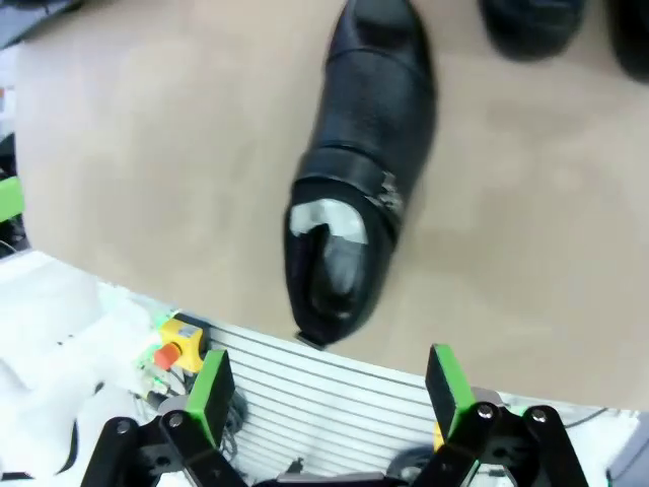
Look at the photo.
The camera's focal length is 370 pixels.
1. What is the true 3D distance from the shoe located at (356,172) to the surface at (201,383)?
a. 323 millimetres
b. 147 millimetres
c. 218 millimetres
b. 147 millimetres
2. How far is the surface at (294,201) located from the surface at (122,215)?
a. 309 millimetres
b. 2089 millimetres
c. 584 millimetres
d. 1104 millimetres
a. 309 millimetres
3. I'd like the distance from the camera to the shoe located at (356,172).
a. 452 millimetres
b. 212 millimetres
b. 212 millimetres
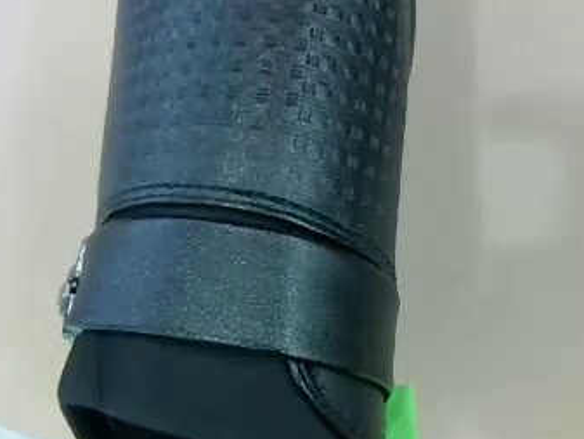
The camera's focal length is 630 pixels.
4. What is the true 3D distance from the black shoe located at (255,113) to the surface at (345,158)?
17 millimetres.
5. How far is the surface at (285,248) located from the surface at (366,200)?
a. 38 millimetres
b. 19 millimetres
b. 19 millimetres
6. I'd like the distance from the camera to the black shoe located at (255,113).
a. 47 millimetres
b. 70 millimetres
c. 106 millimetres
d. 31 millimetres
c. 106 millimetres
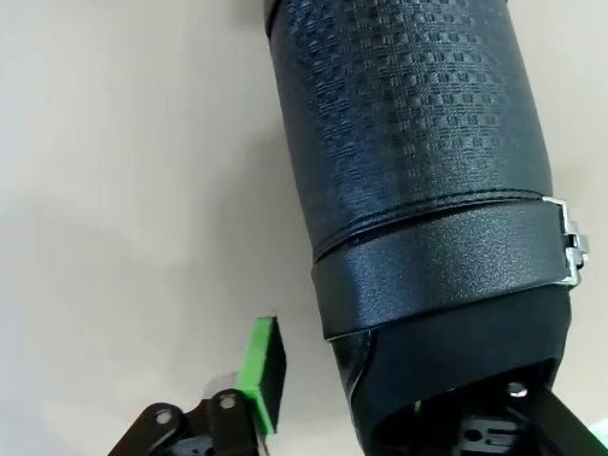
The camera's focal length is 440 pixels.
7. What is the true 3D distance from the silver buckle located at (572,243) to the shoe located at (413,147)?
a. 53 millimetres
b. 25 millimetres
a. 53 millimetres
8. How far is the surface at (514,44) located from the surface at (543,298)?
a. 210 millimetres
b. 72 millimetres
c. 103 millimetres
d. 147 millimetres
b. 72 millimetres
9. I'd like the distance from the camera to the shoe located at (413,147).
a. 99 millimetres
b. 177 millimetres
a. 99 millimetres
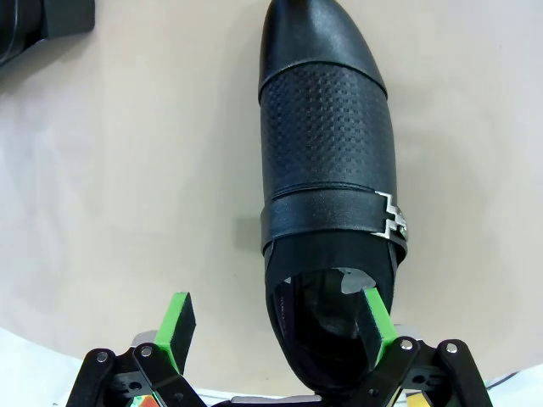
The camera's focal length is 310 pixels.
10. What is the true 3D distance from the metal buckle located at (392,222) to the beige desk located at (128,187)?
a. 117 millimetres
b. 61 millimetres
c. 222 millimetres
c. 222 millimetres
11. How far is the surface at (447,225) located from the black leather shoe located at (327,170)?
a. 135 millimetres
b. 89 millimetres
c. 39 millimetres
d. 59 millimetres
a. 135 millimetres
12. I'd like the distance from the camera to the metal buckle located at (392,222).
a. 504 millimetres
b. 77 millimetres
c. 270 millimetres
d. 144 millimetres
d. 144 millimetres
